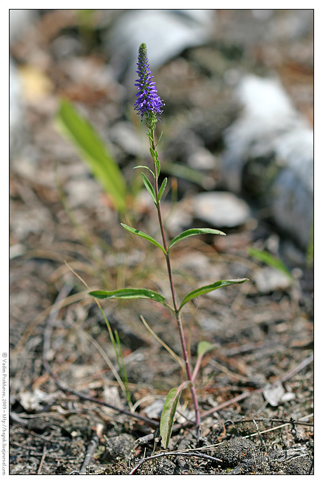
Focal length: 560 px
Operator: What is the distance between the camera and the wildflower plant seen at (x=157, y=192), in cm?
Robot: Estimated at 31.6 centimeters.
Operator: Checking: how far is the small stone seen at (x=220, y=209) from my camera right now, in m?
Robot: Somewhere near 0.535 meters.
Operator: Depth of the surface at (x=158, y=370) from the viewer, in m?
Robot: Around 0.407 meters.
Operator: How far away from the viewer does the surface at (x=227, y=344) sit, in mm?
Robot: I'd say 424 millimeters.
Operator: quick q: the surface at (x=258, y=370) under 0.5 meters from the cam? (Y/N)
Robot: Y.
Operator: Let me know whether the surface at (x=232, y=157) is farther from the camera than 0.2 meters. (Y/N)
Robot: Y.
